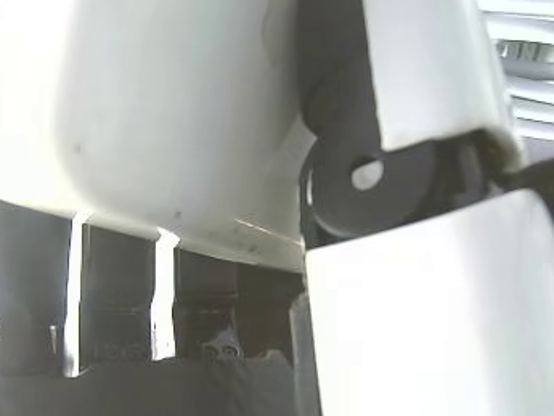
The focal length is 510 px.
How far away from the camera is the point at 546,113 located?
21.3 cm

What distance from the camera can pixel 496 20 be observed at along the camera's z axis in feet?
0.613

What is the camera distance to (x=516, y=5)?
0.183 m

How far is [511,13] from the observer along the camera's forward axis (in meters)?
0.187
